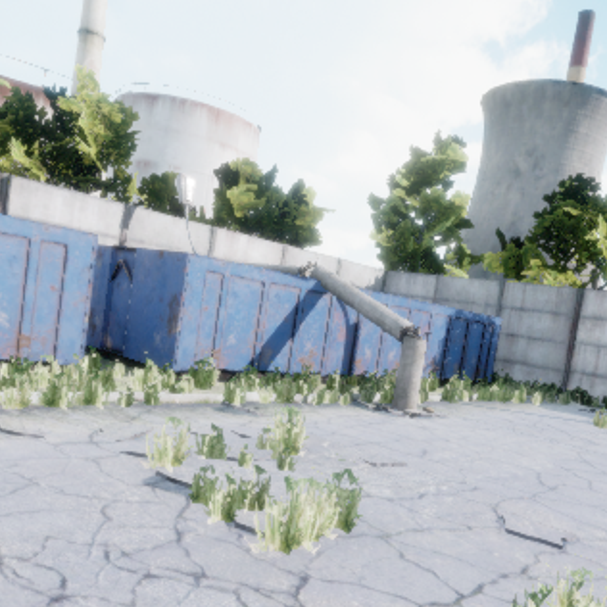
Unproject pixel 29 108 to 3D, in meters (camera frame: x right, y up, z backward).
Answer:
(-7.90, 5.56, -19.45)

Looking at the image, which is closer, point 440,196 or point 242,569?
point 242,569

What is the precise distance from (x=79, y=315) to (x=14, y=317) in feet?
3.08

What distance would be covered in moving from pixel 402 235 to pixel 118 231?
43.5ft

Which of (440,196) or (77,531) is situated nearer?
(77,531)

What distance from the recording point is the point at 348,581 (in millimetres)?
3781

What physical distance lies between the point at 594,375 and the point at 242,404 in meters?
14.4

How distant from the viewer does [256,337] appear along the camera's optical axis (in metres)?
12.4

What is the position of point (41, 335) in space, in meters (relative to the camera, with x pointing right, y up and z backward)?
(-3.93, -0.54, -9.67)

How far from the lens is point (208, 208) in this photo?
182 feet

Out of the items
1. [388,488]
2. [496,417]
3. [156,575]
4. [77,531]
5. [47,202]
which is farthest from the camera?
[47,202]

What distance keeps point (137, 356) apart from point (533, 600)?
10.1 meters

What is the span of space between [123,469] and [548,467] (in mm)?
5730

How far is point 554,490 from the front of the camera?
6.88 meters

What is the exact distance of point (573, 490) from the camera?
23.0 ft

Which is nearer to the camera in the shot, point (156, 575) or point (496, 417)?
point (156, 575)

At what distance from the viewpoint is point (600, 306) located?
64.4 ft

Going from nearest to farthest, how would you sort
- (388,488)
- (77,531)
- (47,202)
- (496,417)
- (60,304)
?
(77,531) < (388,488) < (60,304) < (496,417) < (47,202)

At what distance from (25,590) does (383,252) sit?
25.4 m

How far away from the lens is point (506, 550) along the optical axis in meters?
4.69

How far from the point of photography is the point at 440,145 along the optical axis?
27.5 m

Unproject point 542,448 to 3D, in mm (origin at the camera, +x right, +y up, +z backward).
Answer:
(3954, -2407, -9633)

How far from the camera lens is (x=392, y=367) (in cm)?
1562
